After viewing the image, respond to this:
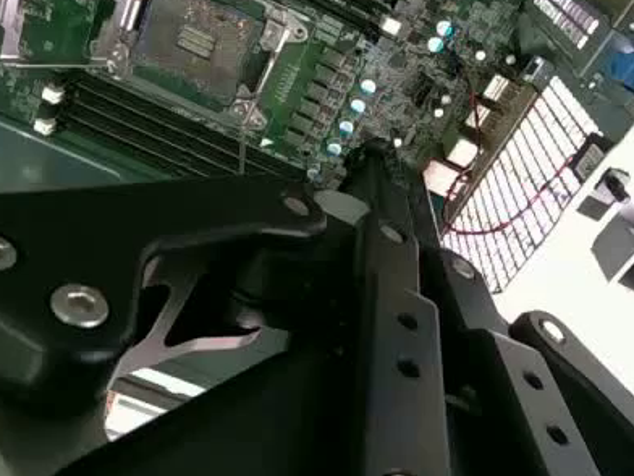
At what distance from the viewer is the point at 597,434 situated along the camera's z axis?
4.09 inches

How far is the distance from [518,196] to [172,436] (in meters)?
0.23

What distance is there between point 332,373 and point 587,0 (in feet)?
0.72

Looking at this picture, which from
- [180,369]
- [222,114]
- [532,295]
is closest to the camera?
[532,295]

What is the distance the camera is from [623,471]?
9.9 cm

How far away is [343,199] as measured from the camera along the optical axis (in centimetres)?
13.8

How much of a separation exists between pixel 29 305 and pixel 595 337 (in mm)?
454

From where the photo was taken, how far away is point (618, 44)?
22.2 cm

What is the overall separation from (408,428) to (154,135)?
32.4cm

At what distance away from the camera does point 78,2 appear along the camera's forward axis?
33.6 cm

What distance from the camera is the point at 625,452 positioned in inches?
3.93

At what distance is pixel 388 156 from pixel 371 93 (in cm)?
18.7

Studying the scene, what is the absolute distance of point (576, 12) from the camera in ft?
0.83

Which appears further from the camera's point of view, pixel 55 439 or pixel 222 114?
pixel 222 114

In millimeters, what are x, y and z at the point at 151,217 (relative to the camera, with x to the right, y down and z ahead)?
(-25, -3, 96)

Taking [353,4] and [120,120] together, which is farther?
[120,120]

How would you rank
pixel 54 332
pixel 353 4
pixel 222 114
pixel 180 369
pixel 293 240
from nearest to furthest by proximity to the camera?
pixel 54 332
pixel 293 240
pixel 180 369
pixel 353 4
pixel 222 114

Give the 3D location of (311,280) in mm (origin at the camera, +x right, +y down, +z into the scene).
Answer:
(-1, 8, 114)

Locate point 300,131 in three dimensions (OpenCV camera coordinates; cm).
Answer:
(-0.9, -6.0, 36.3)

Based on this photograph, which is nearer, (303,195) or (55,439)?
(55,439)

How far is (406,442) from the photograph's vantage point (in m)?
0.07

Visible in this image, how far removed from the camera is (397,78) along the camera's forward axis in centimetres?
34.5
